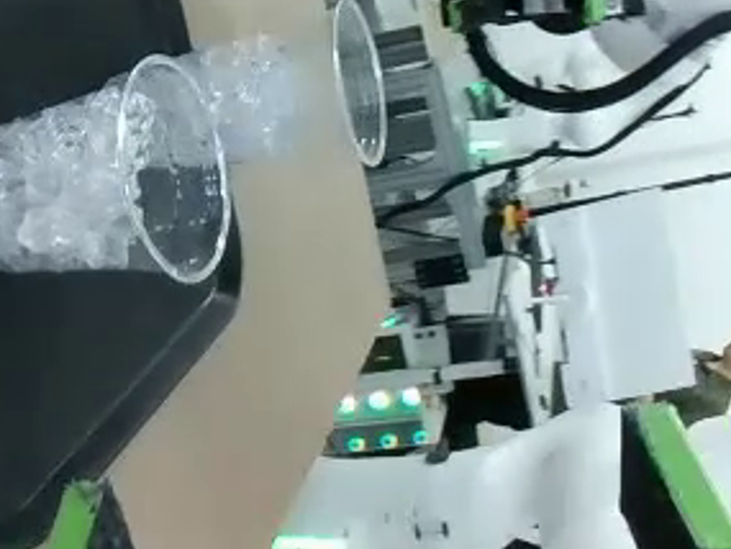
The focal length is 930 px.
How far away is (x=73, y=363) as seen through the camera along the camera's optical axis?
45.3 cm

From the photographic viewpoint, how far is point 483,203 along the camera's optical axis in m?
2.570

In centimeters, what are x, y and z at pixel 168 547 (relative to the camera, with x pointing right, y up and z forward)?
(-11.4, -16.2, 52.2)

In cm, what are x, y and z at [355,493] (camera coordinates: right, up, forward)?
(-1.0, -22.5, 93.5)

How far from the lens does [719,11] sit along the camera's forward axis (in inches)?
28.67

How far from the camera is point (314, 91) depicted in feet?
1.489

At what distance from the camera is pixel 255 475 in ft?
2.125

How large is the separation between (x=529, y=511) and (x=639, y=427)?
80.4 centimetres

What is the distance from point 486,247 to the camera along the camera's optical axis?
101.59 inches

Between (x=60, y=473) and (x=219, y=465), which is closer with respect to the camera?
(x=60, y=473)

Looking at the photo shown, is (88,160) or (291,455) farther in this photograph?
(291,455)

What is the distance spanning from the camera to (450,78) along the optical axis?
2.434 metres

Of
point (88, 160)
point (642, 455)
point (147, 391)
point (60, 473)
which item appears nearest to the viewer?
point (642, 455)

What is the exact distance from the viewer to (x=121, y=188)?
32.7cm

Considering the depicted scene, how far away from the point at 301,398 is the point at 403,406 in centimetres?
223.7

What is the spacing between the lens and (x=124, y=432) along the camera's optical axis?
472mm

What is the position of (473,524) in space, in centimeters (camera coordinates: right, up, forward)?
(10.7, -25.0, 90.3)

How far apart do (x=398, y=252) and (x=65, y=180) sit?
240.1 cm

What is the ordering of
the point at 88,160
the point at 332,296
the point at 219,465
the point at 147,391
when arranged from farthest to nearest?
the point at 332,296, the point at 219,465, the point at 147,391, the point at 88,160

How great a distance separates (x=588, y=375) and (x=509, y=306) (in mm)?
297

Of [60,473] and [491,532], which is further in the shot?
[491,532]

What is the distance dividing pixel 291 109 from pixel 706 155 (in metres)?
3.411

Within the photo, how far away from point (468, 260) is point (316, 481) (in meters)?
1.612
